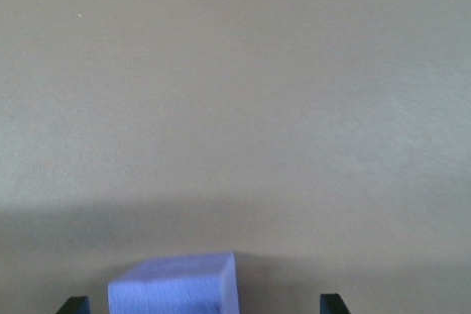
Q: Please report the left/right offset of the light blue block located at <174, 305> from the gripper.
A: 0.7 in left
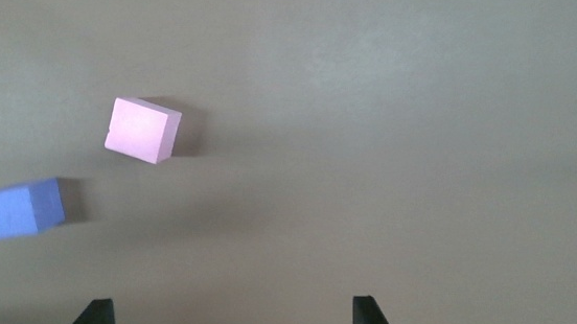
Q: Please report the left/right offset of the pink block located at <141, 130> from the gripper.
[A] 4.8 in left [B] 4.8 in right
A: A
